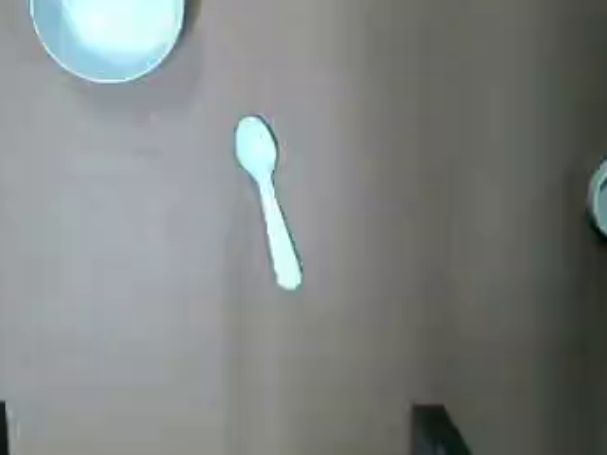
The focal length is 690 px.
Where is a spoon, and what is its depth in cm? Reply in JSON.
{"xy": [255, 147], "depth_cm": 59.0}
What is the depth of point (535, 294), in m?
0.625
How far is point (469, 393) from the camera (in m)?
0.647
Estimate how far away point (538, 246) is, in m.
0.614
